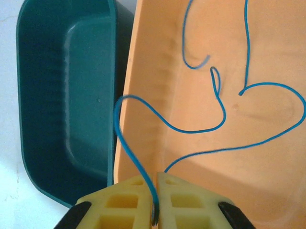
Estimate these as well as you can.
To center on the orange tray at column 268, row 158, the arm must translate right.
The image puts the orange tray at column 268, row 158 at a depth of 16.2 centimetres.
